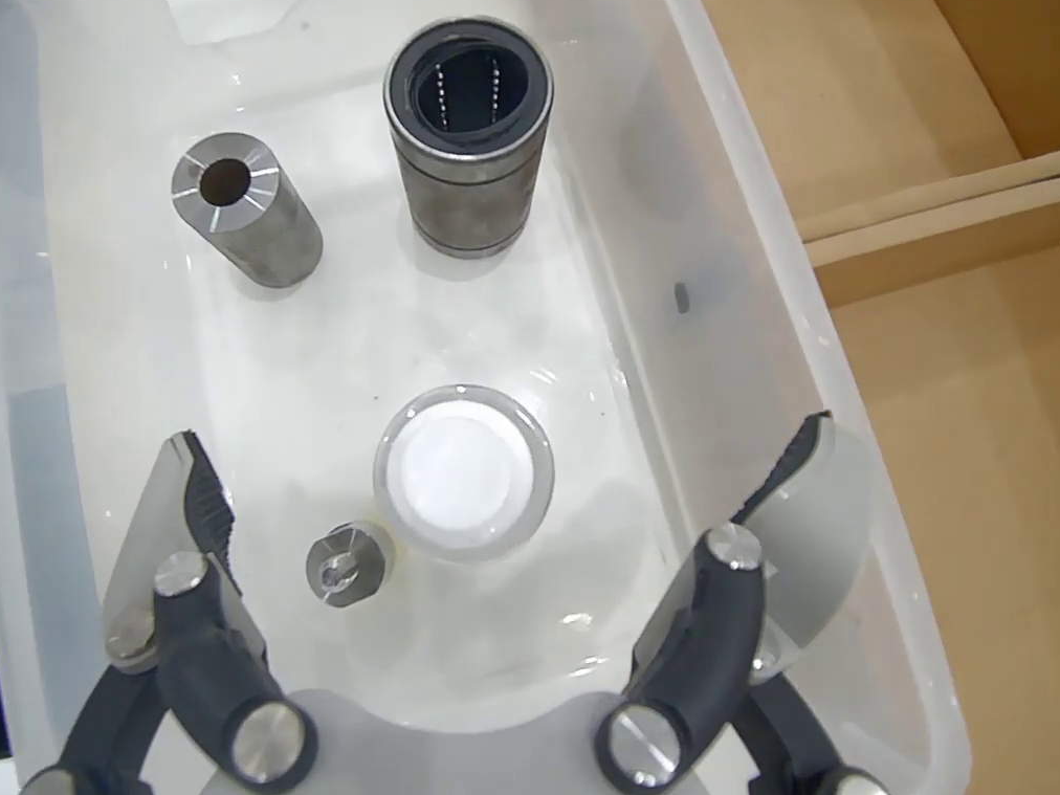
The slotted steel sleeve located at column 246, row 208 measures 0.034 m across.
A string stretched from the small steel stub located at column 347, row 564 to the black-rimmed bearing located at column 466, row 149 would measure 0.129 m.
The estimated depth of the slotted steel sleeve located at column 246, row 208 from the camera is 0.166 m.
